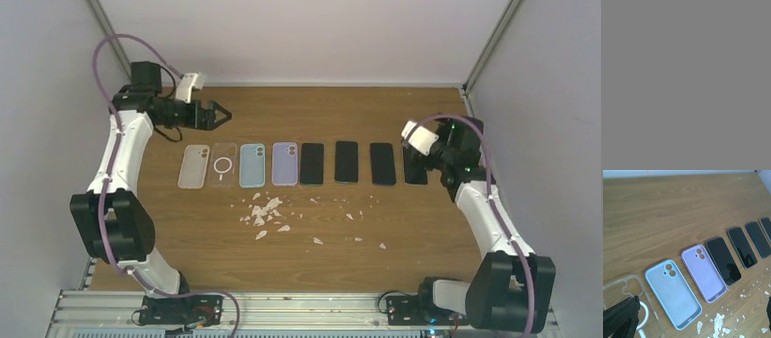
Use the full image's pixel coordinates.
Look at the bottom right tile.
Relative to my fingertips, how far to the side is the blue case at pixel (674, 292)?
left 6.3 centimeters
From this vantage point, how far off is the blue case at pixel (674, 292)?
~32.1 centimeters
